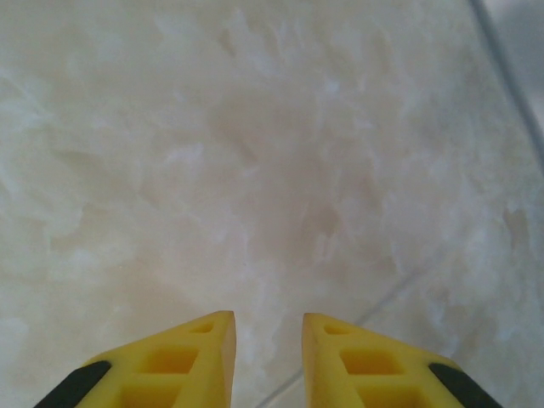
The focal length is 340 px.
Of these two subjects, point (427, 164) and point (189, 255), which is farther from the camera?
point (427, 164)

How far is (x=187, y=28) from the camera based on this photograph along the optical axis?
0.470ft

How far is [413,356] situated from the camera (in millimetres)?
67

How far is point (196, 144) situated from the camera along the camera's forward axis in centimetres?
14.5

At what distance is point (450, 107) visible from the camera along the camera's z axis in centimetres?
21.7

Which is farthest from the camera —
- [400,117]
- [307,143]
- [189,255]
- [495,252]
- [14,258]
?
[495,252]

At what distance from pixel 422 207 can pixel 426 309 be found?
0.063 meters

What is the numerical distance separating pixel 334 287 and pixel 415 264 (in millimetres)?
61

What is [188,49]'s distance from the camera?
143 millimetres

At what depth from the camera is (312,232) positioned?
6.67 inches

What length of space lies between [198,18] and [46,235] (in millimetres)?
109

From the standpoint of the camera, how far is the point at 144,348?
71mm

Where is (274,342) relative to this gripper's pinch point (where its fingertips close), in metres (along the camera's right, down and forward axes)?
(0.003, 0.031, 0.066)

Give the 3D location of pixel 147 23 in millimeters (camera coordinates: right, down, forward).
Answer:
(-49, -75, 136)

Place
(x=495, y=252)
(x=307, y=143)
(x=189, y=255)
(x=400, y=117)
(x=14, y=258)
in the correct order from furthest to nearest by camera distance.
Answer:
(x=495, y=252), (x=400, y=117), (x=307, y=143), (x=189, y=255), (x=14, y=258)

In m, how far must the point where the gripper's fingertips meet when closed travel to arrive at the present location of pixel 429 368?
0.043

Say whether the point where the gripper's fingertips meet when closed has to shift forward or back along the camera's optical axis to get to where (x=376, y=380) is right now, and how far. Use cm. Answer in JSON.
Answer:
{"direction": "back", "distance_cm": 3.4}

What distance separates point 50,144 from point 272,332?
0.402 ft

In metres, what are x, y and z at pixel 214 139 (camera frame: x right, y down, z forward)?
(-0.023, -0.030, 0.148)

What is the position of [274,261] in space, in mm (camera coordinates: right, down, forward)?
(4, 26, 160)

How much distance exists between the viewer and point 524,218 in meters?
0.253

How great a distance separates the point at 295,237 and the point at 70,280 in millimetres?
97

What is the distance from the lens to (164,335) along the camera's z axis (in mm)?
76

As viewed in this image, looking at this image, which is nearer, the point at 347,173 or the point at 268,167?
the point at 268,167

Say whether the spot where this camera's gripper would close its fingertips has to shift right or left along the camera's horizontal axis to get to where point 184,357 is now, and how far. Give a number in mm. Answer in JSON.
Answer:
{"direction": "left", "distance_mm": 19}
